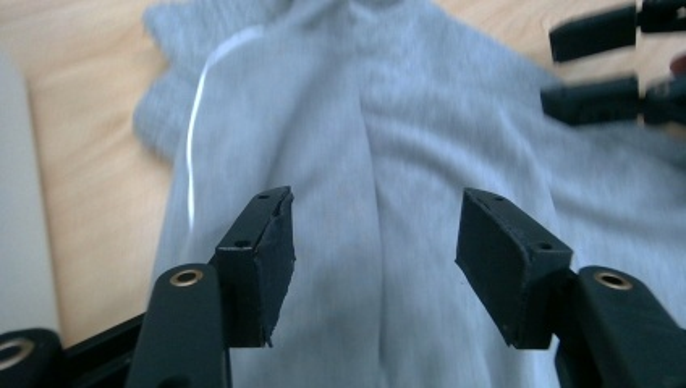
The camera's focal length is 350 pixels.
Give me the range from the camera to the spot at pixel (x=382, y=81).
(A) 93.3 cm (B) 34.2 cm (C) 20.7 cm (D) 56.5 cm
(C)
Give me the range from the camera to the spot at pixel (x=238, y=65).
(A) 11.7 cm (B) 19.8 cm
(B)
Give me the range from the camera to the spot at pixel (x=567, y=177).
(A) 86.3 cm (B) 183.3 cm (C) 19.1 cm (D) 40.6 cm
(C)
